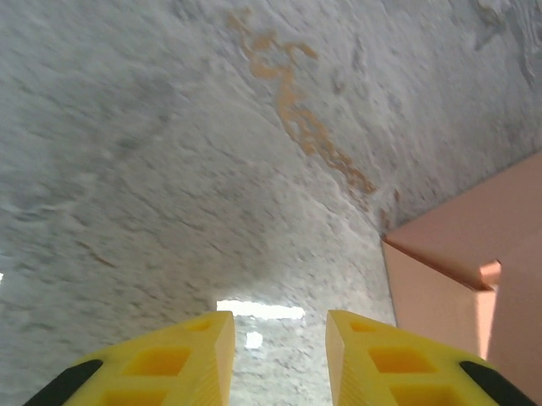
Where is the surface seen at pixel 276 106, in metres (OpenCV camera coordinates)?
(0.000, -0.028, 0.094)

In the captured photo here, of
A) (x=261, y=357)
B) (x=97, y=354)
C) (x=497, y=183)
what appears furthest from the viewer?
(x=497, y=183)

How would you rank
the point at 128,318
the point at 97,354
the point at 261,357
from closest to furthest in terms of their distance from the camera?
the point at 97,354 < the point at 128,318 < the point at 261,357

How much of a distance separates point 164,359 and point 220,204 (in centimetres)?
4.1

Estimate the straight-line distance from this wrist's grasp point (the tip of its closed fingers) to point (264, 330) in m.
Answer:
0.019

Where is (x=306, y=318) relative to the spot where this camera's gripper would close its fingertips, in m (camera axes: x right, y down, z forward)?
(0.010, 0.005, 0.024)

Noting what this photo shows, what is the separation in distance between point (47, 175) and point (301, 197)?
67 mm

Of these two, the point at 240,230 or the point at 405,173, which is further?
the point at 405,173

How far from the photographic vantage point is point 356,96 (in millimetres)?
105

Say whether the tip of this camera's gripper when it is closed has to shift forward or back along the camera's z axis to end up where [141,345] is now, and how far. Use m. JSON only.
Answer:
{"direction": "back", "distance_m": 0.023}

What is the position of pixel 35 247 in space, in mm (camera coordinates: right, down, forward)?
(-56, 10, 77)

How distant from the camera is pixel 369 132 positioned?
110 mm

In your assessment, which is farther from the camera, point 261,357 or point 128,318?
point 261,357

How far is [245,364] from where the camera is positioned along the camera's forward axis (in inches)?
4.31

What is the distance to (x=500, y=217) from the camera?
10.8cm

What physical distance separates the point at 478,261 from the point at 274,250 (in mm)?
57

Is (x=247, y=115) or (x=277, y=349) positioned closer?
(x=247, y=115)

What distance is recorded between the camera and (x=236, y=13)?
0.084 metres

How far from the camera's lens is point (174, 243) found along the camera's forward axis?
0.091 m

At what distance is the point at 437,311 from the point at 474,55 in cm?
9.5

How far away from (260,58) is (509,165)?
0.410 ft

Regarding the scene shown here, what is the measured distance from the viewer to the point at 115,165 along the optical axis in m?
0.080

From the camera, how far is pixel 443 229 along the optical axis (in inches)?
4.45

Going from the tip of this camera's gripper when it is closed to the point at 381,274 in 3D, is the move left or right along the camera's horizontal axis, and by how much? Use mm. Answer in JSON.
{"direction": "right", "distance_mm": 40}

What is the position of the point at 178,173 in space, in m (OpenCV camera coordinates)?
(-0.025, -0.008, 0.087)

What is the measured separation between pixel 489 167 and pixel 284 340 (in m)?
0.112

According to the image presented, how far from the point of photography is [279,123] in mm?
96
